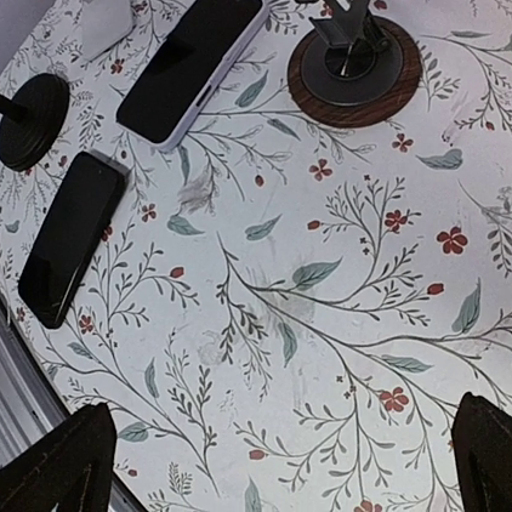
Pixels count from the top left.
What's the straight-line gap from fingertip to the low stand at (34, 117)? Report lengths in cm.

40.4

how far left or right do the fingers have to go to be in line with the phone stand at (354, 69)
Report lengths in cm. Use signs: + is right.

5.1

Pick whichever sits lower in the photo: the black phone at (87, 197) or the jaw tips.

the jaw tips

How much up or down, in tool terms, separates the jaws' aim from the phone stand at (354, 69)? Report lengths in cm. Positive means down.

-6.6

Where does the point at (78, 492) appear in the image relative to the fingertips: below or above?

below

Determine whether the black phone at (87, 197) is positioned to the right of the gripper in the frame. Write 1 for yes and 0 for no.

0

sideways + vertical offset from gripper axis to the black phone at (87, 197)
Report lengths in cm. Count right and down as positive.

(-15.5, 3.1)

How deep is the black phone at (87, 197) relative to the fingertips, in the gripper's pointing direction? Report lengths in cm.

23.2

